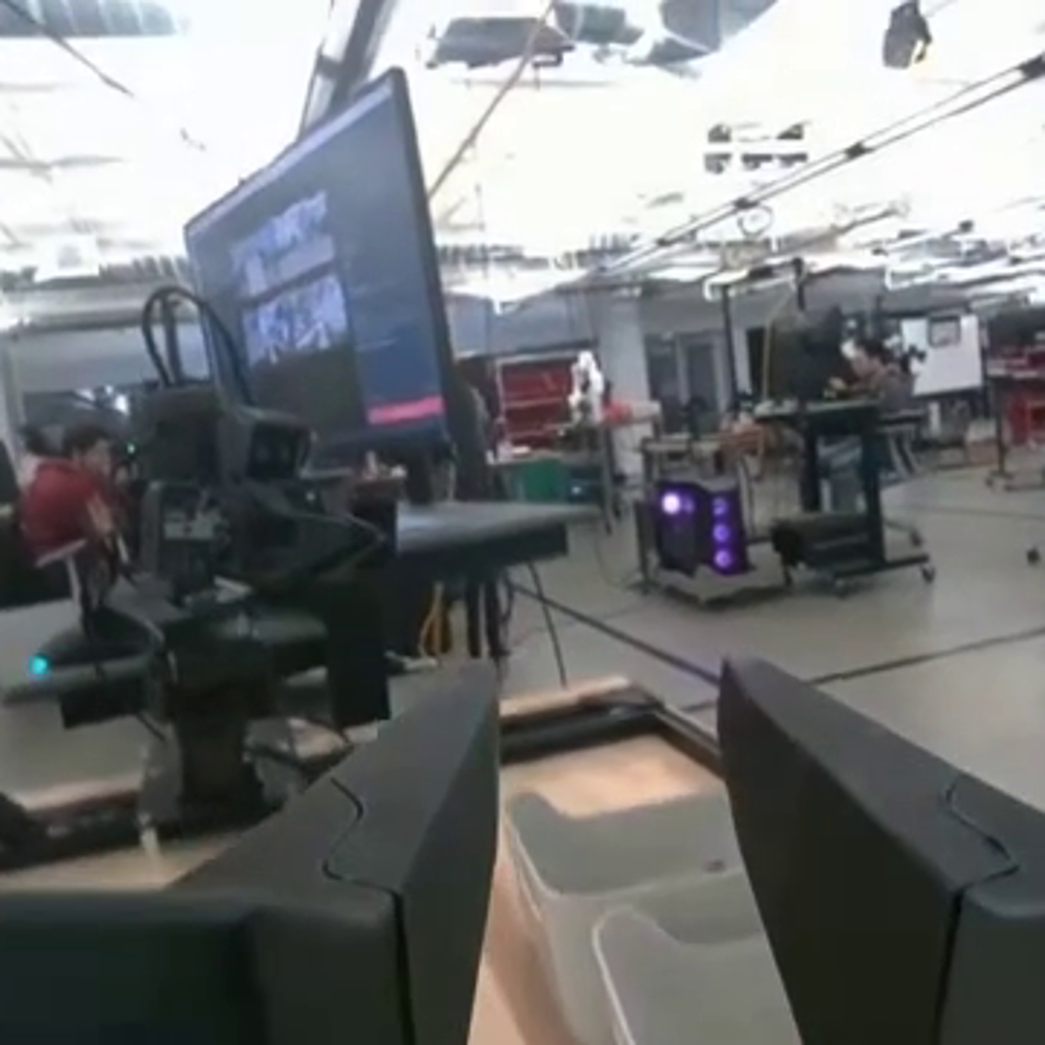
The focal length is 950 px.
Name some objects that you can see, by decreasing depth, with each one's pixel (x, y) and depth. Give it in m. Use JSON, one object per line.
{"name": "whiteboard", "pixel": [950, 346], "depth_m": 5.804}
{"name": "white column", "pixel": [619, 326], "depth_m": 5.712}
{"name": "black computer monitor", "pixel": [799, 358], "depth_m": 5.194}
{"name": "black computer monitor", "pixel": [323, 271], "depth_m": 1.259}

